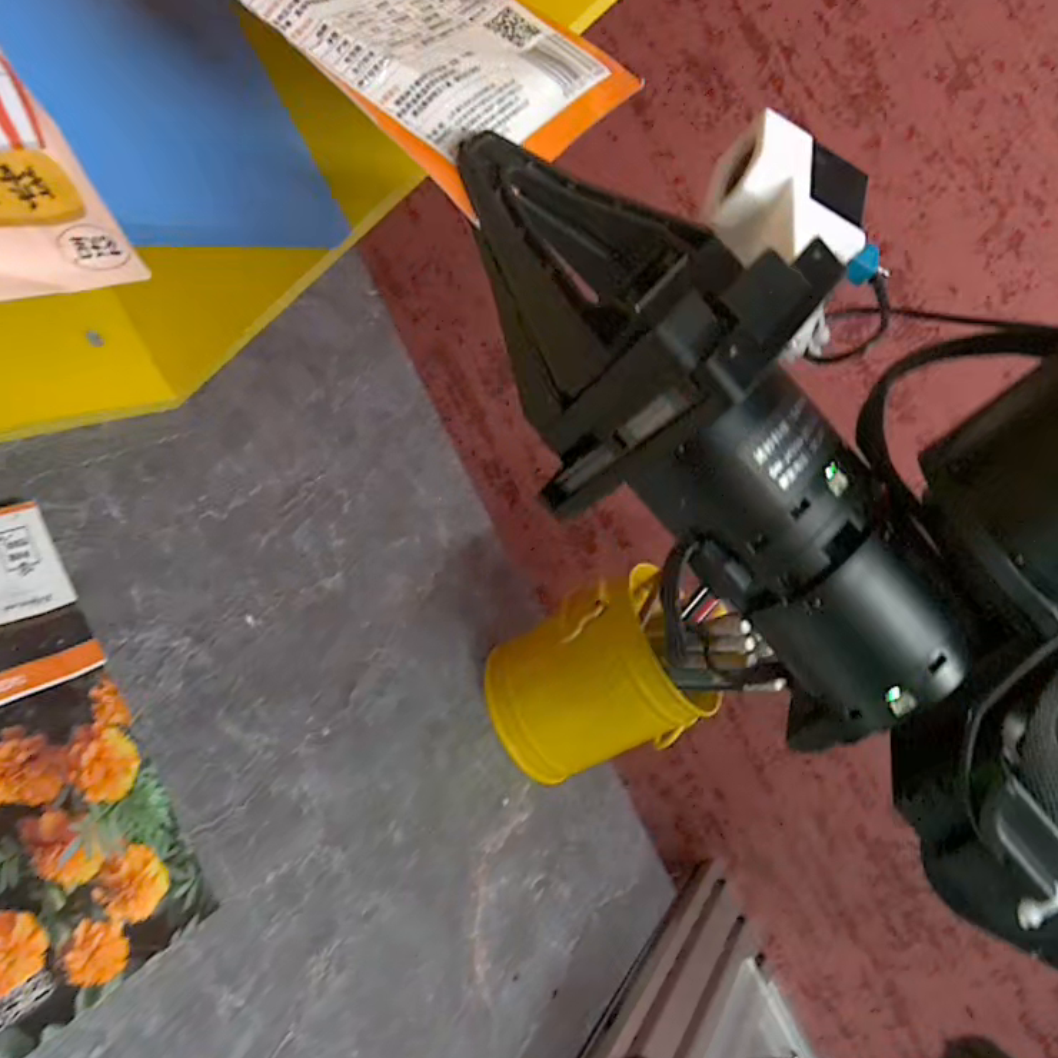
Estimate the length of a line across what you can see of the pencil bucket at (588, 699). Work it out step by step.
Physical size ≈ 8.8 cm
Edge pixels: (556, 611), (626, 750)
Size in the image = √((626 − 556)² + (750 − 611)²) = 156 px
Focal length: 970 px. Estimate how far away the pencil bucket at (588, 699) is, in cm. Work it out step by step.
Distance from the camera = focal length × physical size / size in the image = 970 × 8.8 / 156 = 54.7 cm
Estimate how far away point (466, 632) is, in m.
0.619
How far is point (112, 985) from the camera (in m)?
0.341
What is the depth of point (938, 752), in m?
0.276
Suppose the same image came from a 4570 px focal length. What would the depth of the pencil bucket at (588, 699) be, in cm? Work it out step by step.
Distance from the camera = focal length × physical size / size in the image = 4570 × 8.8 / 156 = 257.8 cm
